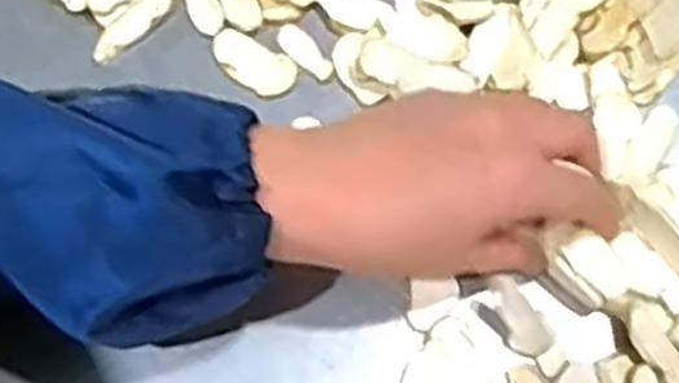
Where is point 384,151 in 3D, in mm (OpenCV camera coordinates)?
(17, -15, 368)

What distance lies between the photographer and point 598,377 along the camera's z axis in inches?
16.11

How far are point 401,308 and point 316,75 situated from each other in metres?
0.117

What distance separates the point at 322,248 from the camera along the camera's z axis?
14.12 inches

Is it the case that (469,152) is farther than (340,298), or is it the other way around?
(340,298)

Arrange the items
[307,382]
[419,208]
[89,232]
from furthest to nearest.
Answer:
[307,382] → [419,208] → [89,232]

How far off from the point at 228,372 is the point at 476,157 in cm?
14.2

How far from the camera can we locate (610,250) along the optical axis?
41.4 cm

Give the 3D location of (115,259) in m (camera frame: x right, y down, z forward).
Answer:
(-0.074, 0.023, 0.335)

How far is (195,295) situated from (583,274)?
0.159m

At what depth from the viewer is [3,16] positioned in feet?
1.567

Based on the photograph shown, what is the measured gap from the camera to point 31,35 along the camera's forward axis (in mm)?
475

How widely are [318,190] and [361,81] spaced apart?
0.367 ft

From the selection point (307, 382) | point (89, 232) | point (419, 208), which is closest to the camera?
point (89, 232)

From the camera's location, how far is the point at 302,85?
461 millimetres

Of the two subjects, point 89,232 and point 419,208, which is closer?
point 89,232

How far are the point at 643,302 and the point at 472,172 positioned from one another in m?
0.106

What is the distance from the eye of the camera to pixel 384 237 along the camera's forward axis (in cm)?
36.3

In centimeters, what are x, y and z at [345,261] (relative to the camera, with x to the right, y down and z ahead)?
(0.2, 2.5, 36.2)

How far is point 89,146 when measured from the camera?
1.080ft

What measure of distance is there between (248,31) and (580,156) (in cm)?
16.9

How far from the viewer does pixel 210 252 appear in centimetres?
34.1

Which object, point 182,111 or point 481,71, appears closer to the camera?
point 182,111
